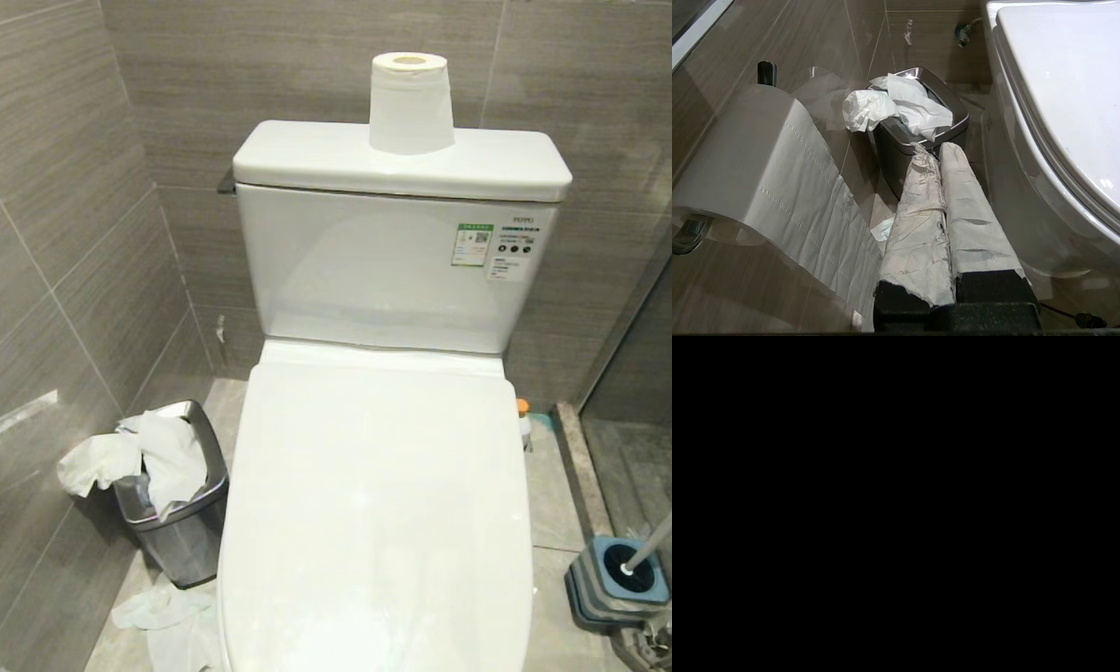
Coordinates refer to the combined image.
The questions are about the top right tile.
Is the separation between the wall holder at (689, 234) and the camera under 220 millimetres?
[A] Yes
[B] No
[A] Yes
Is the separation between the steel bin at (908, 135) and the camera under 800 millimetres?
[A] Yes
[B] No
[A] Yes
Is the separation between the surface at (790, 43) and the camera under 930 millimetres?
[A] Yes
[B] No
[A] Yes
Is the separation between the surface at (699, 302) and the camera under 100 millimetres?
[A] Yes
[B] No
[B] No
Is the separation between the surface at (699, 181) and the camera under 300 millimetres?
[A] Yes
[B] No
[A] Yes
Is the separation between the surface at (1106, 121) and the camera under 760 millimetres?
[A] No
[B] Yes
[B] Yes
